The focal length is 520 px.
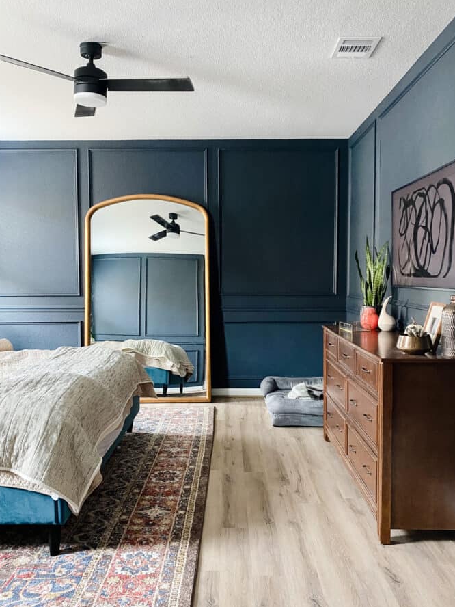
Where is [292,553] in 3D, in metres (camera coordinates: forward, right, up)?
(2.15, 0.27, -1.03)

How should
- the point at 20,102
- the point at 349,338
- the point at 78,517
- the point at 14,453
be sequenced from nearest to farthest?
the point at 14,453 → the point at 78,517 → the point at 349,338 → the point at 20,102

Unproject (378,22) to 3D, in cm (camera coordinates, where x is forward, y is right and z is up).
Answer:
(258, 75, 138)

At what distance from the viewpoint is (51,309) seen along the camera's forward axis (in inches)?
194

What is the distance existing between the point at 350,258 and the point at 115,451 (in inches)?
108

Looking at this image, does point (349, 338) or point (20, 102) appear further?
point (20, 102)

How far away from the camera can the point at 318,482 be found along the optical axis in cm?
290

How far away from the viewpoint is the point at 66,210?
491 centimetres

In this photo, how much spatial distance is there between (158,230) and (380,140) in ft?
6.75

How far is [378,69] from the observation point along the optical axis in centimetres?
315

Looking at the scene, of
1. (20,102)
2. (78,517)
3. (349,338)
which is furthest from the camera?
(20,102)

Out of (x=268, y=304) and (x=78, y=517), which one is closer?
(x=78, y=517)

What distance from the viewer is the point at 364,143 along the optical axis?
4.31m

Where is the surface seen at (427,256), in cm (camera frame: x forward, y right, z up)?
(289, 111, 26)

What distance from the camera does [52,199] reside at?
4.92m

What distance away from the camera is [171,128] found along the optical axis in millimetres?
4477

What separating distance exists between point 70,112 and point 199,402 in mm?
2649

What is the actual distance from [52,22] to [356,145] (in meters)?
2.82

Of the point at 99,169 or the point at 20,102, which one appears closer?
the point at 20,102

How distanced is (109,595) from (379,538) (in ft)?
3.74

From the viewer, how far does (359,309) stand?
443 cm

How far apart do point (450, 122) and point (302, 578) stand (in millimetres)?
2209

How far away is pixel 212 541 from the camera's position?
7.40ft
